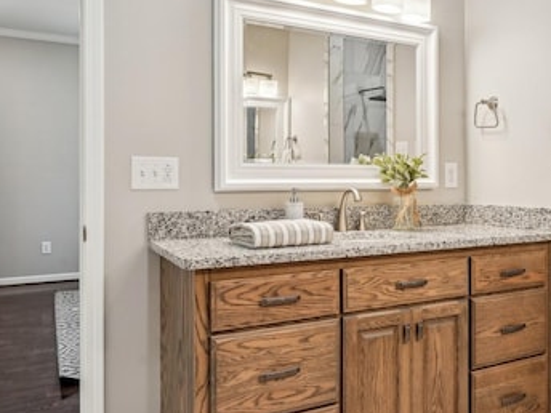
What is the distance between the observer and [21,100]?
599 centimetres

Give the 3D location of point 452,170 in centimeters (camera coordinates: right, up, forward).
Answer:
(90, 18, 267)

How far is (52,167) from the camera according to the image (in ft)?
20.3

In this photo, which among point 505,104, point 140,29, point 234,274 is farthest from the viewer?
point 505,104

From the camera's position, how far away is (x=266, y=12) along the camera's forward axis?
2.22 m

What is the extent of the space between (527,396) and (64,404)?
7.36 ft

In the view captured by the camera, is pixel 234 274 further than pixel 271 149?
No

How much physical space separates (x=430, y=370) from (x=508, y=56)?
1.48 m

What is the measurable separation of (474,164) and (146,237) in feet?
5.33

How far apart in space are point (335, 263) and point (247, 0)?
3.67 feet

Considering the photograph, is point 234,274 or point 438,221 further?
point 438,221

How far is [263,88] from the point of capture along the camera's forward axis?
89.4 inches

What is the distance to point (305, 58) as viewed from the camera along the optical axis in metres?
2.35

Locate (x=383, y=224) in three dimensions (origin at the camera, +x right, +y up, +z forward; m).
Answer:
(0.51, -0.09, 2.50)

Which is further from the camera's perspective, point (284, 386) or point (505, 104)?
point (505, 104)

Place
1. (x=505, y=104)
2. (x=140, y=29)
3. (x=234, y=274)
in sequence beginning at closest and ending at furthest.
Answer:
(x=234, y=274) → (x=140, y=29) → (x=505, y=104)

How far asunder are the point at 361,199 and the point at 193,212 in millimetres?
749

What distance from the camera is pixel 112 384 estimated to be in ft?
6.79

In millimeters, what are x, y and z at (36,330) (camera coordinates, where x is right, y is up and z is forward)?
(-1753, -914, 4274)

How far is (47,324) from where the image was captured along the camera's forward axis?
4.45 metres

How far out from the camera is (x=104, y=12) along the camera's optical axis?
6.59ft

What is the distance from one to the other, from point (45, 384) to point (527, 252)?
2638 millimetres

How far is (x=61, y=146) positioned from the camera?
6198 millimetres
